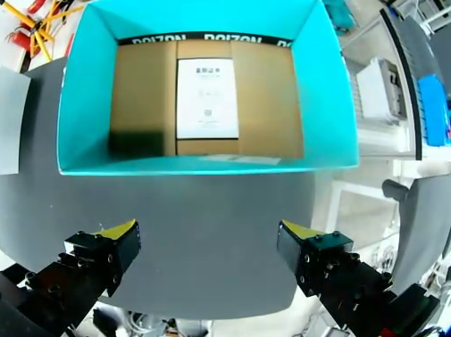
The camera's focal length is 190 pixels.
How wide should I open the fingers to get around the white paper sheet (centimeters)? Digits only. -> 11.2
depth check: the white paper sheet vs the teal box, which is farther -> white paper sheet
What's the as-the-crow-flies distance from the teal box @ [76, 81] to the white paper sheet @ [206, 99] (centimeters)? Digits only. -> 23.4
